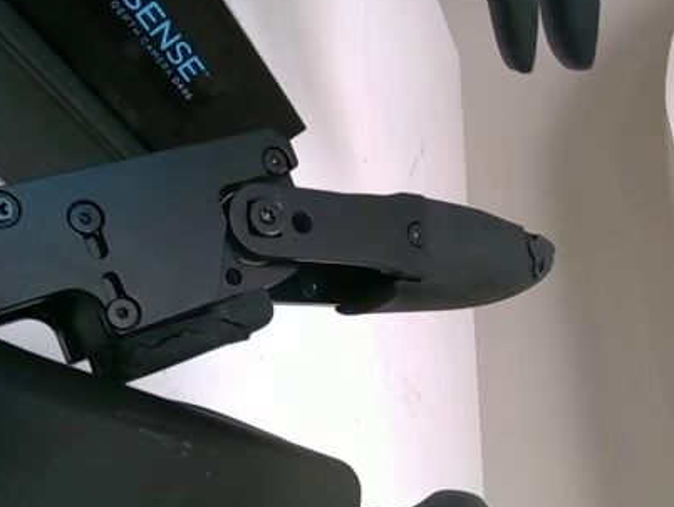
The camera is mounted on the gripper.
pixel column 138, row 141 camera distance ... 18.1 centimeters
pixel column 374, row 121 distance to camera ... 51.1 centimeters
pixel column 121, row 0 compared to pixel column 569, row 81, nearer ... Pixel column 121, row 0
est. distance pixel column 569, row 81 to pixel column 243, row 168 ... 86.8 centimeters
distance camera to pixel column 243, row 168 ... 8.9 centimeters
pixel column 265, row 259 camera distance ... 8.6 centimeters
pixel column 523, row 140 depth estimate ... 86.2 centimeters
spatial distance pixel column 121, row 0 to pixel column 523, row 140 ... 76.7 centimeters
